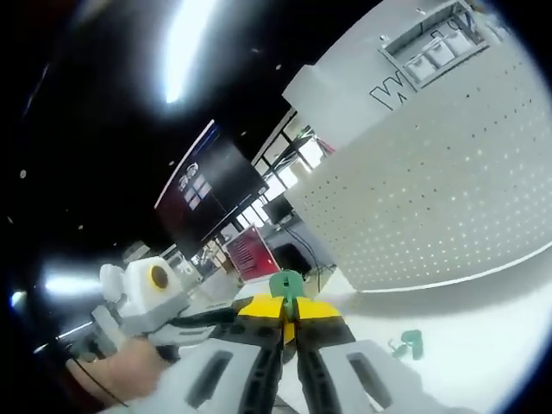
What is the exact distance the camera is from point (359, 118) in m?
2.282

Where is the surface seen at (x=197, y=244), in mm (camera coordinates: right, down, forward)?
(-420, 151, 777)

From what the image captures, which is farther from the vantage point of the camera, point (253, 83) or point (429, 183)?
point (253, 83)

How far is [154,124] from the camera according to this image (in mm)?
1635

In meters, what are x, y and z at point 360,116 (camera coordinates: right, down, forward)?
(1.064, -1.398, 2.261)

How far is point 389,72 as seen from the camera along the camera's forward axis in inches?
64.50

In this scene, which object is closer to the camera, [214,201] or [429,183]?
[429,183]

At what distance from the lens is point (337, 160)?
1.045ft

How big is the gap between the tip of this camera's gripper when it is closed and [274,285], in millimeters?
22

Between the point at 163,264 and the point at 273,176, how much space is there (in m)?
5.107

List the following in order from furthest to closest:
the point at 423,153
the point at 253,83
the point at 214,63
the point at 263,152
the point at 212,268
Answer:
1. the point at 263,152
2. the point at 212,268
3. the point at 253,83
4. the point at 214,63
5. the point at 423,153

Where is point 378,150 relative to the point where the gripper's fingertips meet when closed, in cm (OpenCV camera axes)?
(13.5, -15.5, 12.9)

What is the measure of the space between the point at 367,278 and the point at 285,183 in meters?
4.616

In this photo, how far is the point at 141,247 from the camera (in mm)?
4151

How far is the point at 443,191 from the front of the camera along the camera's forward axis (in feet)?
0.687

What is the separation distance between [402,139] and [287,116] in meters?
3.987

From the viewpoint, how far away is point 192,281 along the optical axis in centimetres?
544.5

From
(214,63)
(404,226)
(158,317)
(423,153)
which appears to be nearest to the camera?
(158,317)

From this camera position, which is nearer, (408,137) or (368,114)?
(408,137)

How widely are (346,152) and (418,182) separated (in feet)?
0.448

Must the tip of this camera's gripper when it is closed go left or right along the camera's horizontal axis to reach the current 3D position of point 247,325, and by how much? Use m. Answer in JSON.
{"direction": "left", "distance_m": 0.029}

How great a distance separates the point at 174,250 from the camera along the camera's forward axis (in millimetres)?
5680

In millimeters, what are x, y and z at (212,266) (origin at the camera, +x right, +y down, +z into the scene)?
(-2003, 1466, 4461)

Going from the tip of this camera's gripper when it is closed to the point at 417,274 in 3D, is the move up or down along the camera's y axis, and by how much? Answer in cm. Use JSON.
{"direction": "down", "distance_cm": 8.6}

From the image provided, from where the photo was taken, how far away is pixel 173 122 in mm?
1860

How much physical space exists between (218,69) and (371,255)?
2.361 meters

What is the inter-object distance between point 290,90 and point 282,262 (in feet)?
9.164
